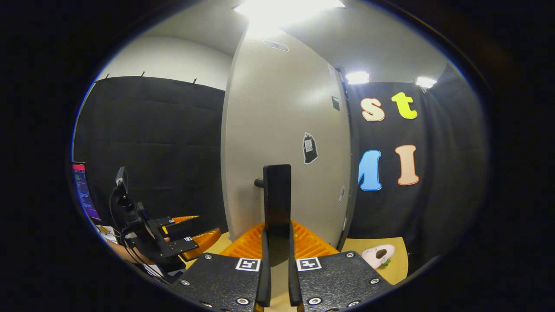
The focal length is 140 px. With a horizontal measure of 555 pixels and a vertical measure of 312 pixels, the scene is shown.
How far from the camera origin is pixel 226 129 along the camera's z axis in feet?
0.384

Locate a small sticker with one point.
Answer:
[308, 148]

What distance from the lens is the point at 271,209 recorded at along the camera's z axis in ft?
0.411

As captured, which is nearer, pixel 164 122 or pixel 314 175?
pixel 314 175

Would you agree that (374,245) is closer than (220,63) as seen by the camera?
Yes

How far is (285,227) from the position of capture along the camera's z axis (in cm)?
13.3

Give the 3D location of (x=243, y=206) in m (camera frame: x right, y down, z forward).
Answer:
(-0.034, 0.052, 0.124)

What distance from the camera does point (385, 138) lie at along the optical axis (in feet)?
2.386

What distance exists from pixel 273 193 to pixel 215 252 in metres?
0.761

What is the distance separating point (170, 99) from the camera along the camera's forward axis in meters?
0.724

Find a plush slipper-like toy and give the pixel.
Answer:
(378, 255)

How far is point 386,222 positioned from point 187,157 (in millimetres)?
1522

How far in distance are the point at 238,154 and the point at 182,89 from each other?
1.192m

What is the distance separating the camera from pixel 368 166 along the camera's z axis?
76.6 cm

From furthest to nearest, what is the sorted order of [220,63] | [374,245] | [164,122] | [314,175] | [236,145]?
[220,63] → [164,122] → [374,245] → [314,175] → [236,145]

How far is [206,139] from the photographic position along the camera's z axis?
39.50 inches

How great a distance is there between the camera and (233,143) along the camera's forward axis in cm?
12.2

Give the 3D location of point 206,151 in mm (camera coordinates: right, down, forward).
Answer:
(-574, -75, 997)

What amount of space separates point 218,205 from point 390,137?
1.469m

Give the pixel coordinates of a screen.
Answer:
[84,195]
